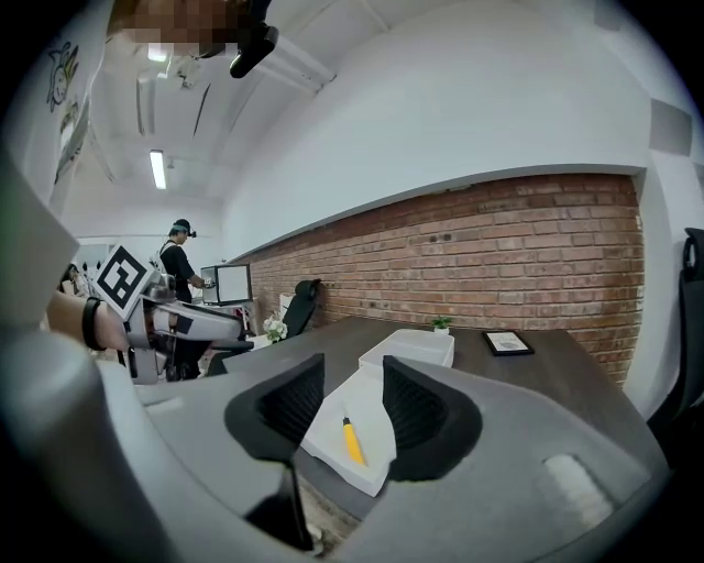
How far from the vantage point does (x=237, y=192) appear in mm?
2552

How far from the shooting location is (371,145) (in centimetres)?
77.7

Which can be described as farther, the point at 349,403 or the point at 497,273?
the point at 497,273

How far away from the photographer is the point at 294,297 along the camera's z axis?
1408 millimetres

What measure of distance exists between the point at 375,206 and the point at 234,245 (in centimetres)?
279.4

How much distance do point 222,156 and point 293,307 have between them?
3154mm

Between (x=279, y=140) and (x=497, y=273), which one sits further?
(x=279, y=140)

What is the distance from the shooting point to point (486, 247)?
60.6 centimetres

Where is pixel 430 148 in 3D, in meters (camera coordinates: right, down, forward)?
(0.348, -0.570, 0.590)

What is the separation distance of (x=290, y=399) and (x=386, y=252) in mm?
913

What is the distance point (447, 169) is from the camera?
22.22 inches

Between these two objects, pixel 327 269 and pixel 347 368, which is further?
pixel 327 269

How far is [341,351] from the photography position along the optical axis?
0.616 m

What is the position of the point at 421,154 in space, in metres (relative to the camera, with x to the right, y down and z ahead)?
(0.314, -0.555, 0.619)

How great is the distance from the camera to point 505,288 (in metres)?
0.564

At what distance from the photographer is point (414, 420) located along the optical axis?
70mm

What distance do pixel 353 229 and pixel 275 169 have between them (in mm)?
1245

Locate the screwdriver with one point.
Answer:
[353,440]
